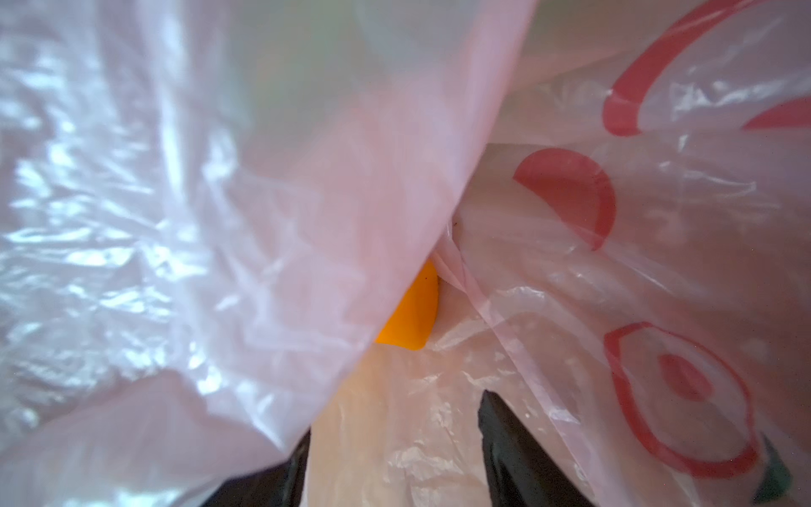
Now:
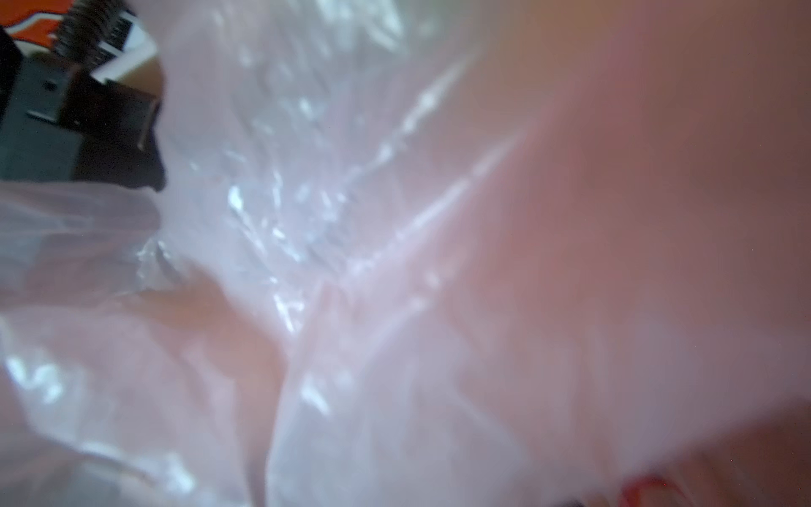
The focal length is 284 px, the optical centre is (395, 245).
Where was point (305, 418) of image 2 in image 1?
moved
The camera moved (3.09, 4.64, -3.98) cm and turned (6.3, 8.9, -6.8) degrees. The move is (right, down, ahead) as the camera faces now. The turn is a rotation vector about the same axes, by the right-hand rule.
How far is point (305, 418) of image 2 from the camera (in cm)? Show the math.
Match in image 1: it moved, so can't triangulate
Depth ≈ 7.9 cm
